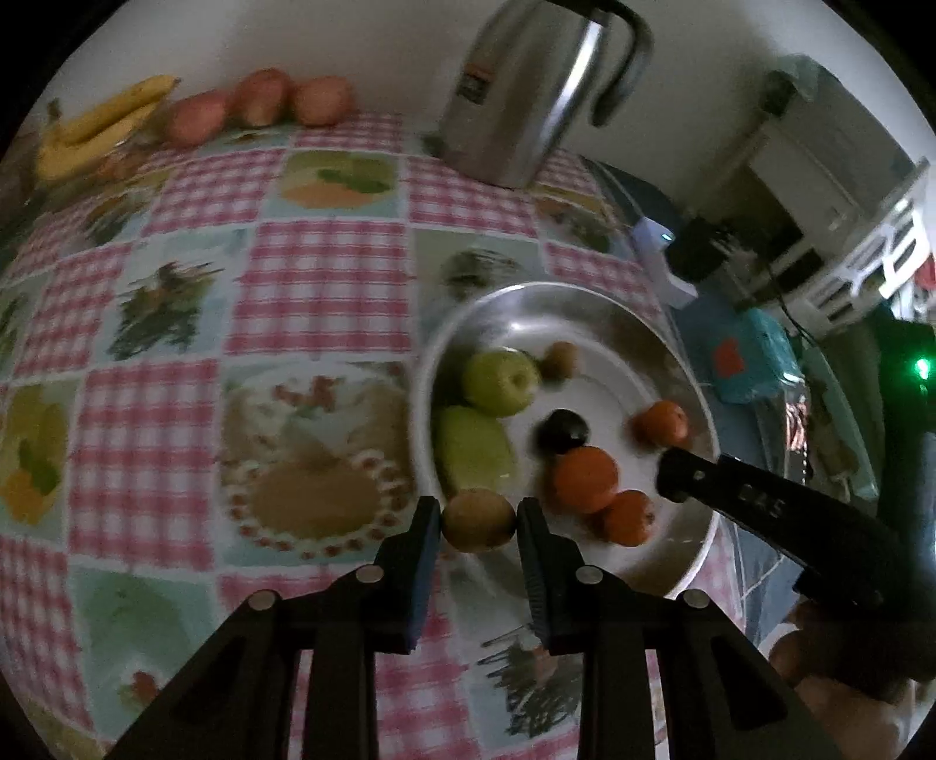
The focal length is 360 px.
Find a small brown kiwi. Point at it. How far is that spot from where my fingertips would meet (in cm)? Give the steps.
Where the fingertips would meet: at (473, 505), depth ~ 13.1 cm
Small brown kiwi: at (479, 521), depth ~ 11.2 cm
Ahead = object depth - fingertip depth = 11.2 - 13.1 = -1.9 cm
Right of the fingertips ~ 0.2 cm
Down from the fingertips ~ 0.0 cm
Total distance = sqrt(ahead**2 + right**2 + down**2) = sqrt((-1.9)**2 + 0.2**2 + 0.0**2) = 1.9 cm
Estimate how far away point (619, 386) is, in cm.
26.5
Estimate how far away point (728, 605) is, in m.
0.22
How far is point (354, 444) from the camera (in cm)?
18.9
